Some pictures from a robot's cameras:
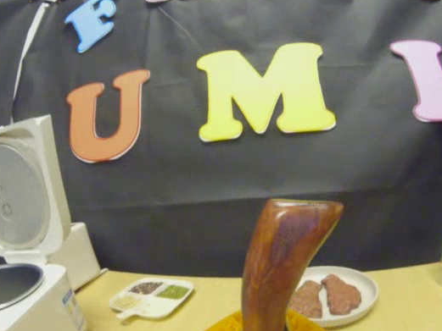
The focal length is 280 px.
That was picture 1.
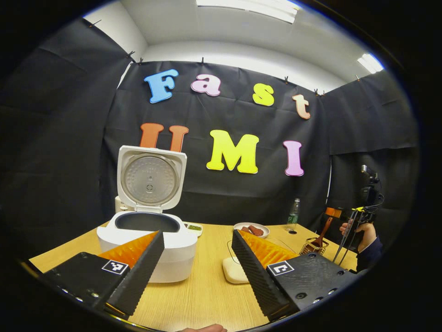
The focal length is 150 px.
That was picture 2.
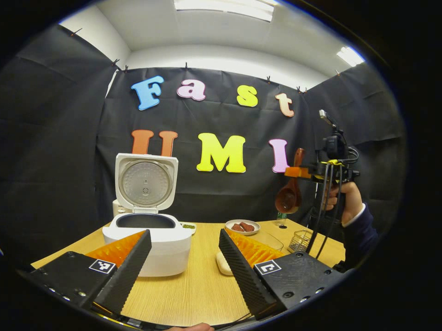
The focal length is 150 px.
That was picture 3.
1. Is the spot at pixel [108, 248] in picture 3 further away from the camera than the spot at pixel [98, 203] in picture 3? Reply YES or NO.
NO
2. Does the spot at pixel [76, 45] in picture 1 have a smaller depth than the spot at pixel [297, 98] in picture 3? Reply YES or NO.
YES
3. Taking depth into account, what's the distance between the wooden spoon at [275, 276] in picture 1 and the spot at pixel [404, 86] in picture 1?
74.3 centimeters
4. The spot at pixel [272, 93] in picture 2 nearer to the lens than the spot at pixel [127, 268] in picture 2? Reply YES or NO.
NO
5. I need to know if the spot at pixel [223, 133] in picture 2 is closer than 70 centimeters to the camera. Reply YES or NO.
NO
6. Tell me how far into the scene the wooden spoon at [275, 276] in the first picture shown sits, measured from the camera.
8.6 centimeters
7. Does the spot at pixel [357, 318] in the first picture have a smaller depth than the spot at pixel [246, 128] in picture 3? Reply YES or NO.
YES
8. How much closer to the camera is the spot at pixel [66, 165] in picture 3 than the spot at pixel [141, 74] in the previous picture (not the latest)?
33.3 centimeters
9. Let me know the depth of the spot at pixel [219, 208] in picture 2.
88.8 centimeters
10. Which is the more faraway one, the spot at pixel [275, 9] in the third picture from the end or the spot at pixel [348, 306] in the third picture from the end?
the spot at pixel [275, 9] in the third picture from the end
